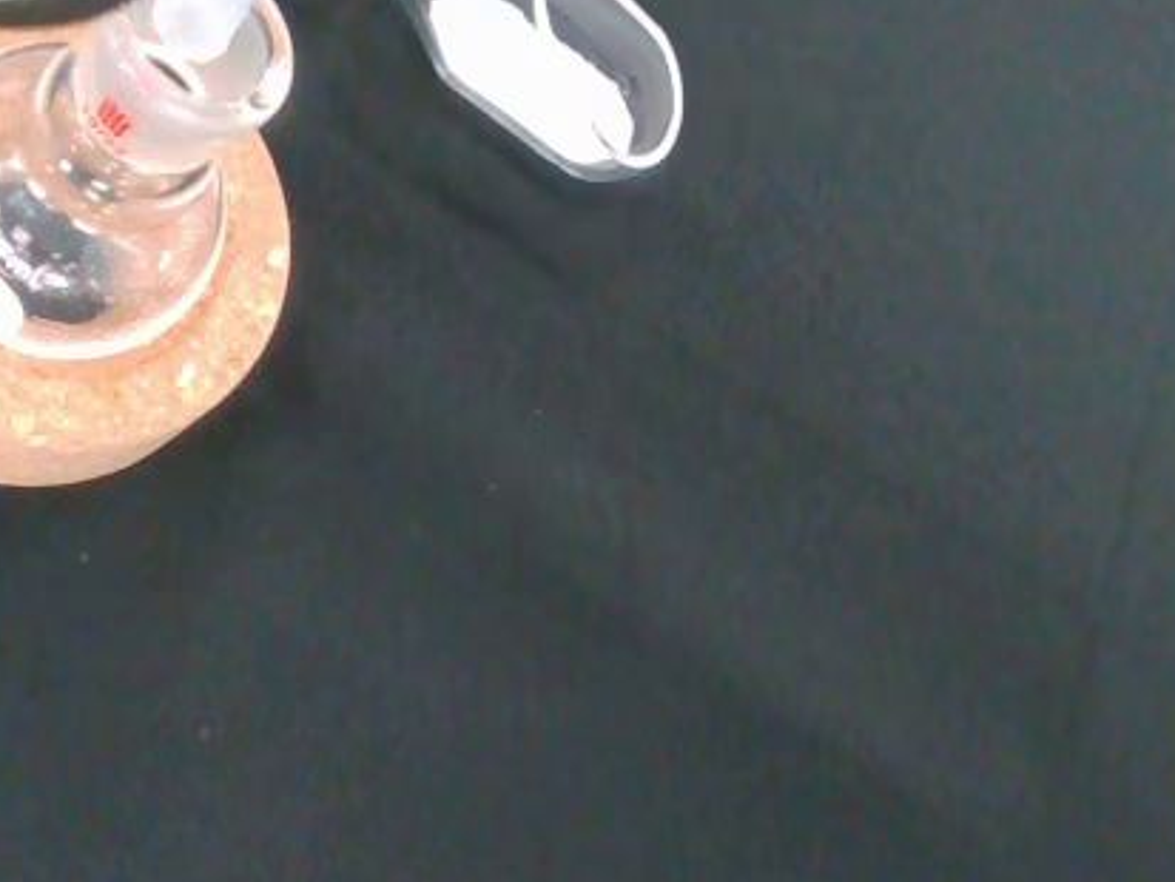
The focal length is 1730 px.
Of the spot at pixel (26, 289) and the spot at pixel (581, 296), the spot at pixel (581, 296) is lower.
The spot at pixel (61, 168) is five centimetres above the tabletop.
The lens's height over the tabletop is twenty-nine centimetres.
